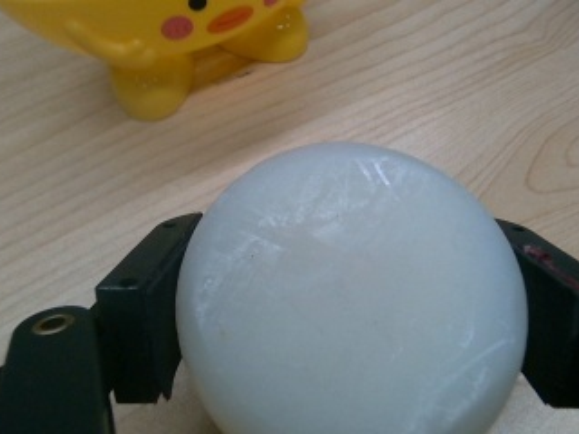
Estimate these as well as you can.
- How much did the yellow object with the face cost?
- The photo can't show that.
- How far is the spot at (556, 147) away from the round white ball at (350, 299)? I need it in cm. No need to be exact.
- 13 cm
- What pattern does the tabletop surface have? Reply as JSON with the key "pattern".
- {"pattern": "wood grain"}
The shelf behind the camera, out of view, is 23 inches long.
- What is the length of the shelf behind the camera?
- 23 inches
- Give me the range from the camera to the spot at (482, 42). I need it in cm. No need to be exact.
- 18 cm
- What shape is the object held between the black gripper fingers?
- It is round.
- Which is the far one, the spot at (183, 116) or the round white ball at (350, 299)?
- The spot at (183, 116)
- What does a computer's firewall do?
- A firewall monitors network traffic and blocks connections that its rules don't allow.
